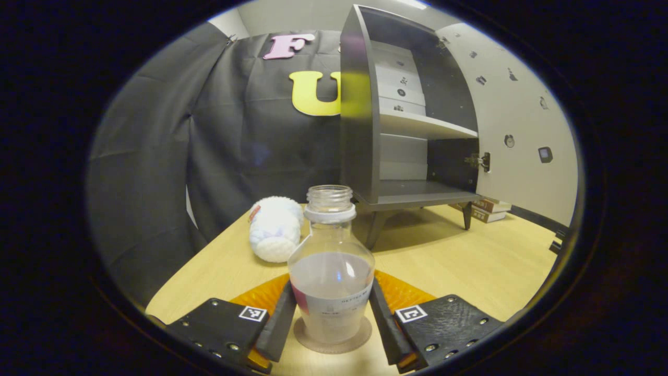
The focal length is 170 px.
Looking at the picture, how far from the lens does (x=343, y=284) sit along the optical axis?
0.293ft

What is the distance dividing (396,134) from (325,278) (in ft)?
1.967

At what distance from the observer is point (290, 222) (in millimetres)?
347

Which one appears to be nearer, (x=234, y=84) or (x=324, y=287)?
(x=324, y=287)

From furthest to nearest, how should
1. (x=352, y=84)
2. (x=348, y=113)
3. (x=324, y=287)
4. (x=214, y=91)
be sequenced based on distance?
(x=214, y=91)
(x=348, y=113)
(x=352, y=84)
(x=324, y=287)

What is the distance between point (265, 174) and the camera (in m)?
0.713

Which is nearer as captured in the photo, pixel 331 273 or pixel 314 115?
pixel 331 273

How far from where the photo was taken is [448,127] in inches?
12.35

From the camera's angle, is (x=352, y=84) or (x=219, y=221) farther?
(x=219, y=221)

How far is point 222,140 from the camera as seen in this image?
2.067 ft

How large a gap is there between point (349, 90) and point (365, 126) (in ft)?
0.717

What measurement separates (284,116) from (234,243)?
0.622 metres

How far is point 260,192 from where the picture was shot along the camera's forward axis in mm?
729

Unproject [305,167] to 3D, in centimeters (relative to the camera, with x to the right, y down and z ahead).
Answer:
(-12.7, -12.1, 72.9)

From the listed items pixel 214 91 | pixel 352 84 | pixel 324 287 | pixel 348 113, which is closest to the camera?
pixel 324 287

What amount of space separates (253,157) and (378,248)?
0.658 m

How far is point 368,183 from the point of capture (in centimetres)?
33.3

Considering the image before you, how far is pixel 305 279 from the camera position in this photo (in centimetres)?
9.4

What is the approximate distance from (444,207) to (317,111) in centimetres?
77.9

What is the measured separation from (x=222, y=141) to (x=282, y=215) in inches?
23.61

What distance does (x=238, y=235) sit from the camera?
42.1 centimetres

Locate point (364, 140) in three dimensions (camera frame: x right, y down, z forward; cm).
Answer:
(6.6, -12.4, 33.6)

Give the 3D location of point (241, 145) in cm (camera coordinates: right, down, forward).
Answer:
(-42.7, -24.3, 66.7)
